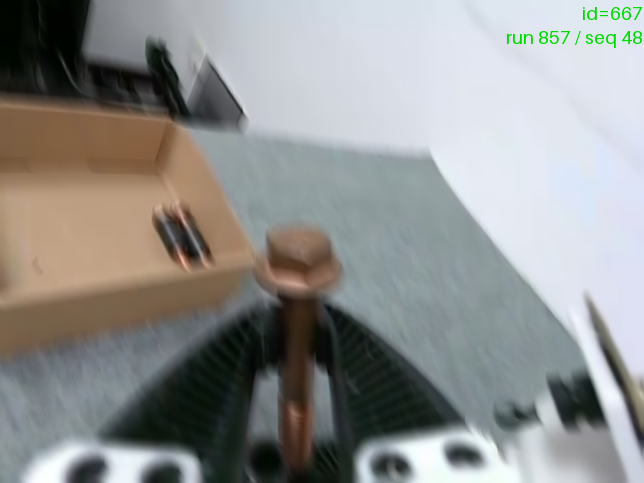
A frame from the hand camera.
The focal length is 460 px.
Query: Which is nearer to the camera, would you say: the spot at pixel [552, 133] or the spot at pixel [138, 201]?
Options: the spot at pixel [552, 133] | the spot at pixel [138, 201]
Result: the spot at pixel [138, 201]
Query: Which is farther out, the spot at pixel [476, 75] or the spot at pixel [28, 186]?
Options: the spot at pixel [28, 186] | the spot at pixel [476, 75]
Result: the spot at pixel [476, 75]
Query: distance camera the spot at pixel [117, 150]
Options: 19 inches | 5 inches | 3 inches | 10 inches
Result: 19 inches
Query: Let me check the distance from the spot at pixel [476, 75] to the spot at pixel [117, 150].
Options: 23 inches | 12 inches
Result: 23 inches
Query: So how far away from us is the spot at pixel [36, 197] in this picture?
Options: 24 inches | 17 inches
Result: 17 inches
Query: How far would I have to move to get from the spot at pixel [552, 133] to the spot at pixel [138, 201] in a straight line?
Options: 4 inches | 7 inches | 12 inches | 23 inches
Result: 23 inches
